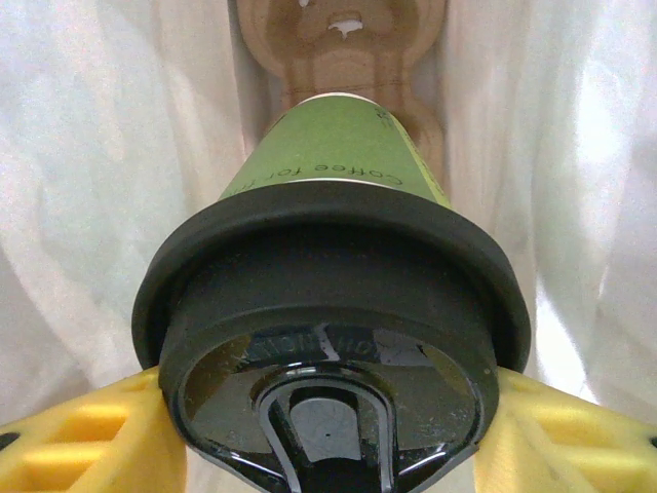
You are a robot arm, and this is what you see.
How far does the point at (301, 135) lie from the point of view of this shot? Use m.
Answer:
About 0.110 m.
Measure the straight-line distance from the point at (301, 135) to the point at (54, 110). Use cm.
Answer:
About 26.4 cm apart.
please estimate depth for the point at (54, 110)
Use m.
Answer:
Around 0.284 m.
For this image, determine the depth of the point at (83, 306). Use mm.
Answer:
Estimated at 373 mm.
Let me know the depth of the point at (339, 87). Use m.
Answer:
I'd estimate 0.229 m.
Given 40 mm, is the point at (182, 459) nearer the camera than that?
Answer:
Nope.
